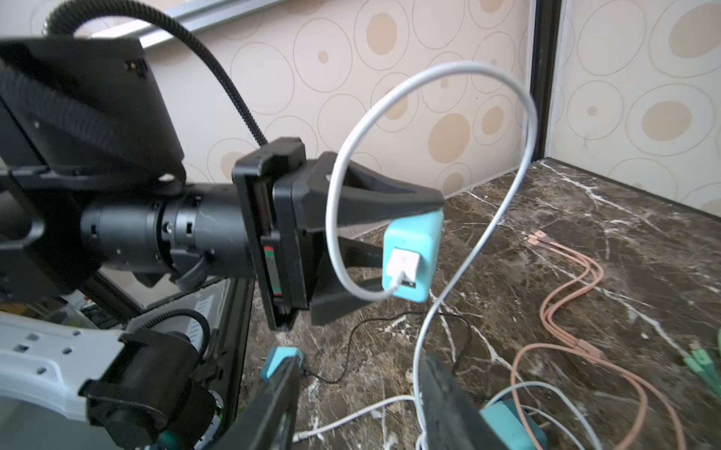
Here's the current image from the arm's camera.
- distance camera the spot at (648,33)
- Roughly 38 cm.
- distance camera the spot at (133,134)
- Roughly 12 cm.
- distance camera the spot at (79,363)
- Roughly 23 cm.
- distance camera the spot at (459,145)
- Roughly 60 cm.
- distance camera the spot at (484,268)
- Roughly 40 cm.
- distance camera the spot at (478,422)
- Roughly 6 cm.
